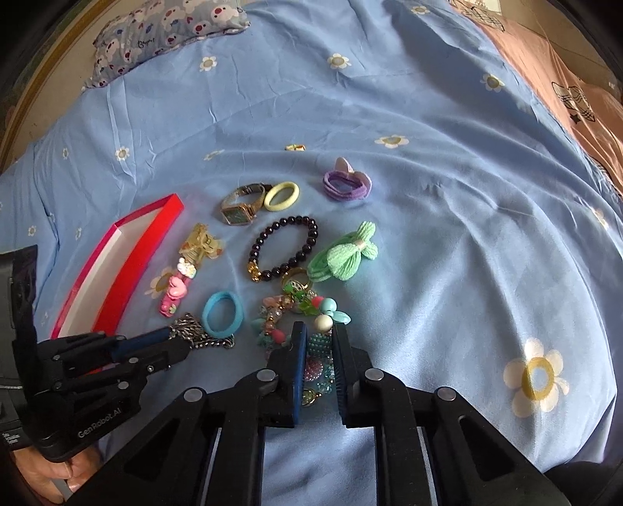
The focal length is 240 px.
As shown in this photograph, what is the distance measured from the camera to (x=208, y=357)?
143mm

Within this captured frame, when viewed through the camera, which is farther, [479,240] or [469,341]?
[479,240]

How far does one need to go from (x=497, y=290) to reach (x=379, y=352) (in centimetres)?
8.4

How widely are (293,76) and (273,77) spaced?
0.046 metres

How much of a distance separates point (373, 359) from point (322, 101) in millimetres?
462

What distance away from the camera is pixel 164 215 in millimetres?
275

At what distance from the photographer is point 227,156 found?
0.362m

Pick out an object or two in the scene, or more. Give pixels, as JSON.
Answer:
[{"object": "colourful bead necklace", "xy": [324, 323]}, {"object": "green bow tie", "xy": [346, 253]}, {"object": "patterned pillow", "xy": [168, 30]}]

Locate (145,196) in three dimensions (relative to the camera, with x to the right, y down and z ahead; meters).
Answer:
(-0.361, -0.148, 0.393)

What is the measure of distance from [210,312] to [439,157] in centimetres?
27.5

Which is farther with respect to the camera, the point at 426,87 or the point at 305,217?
the point at 426,87

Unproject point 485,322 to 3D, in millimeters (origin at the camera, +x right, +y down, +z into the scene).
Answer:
(97, 32, 109)

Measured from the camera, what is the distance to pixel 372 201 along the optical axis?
0.207 metres

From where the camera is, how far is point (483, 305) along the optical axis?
0.116m

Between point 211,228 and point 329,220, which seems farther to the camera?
point 211,228

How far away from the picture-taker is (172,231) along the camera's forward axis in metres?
0.279

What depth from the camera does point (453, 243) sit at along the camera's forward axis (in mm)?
148

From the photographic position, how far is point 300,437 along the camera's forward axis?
9.8 centimetres
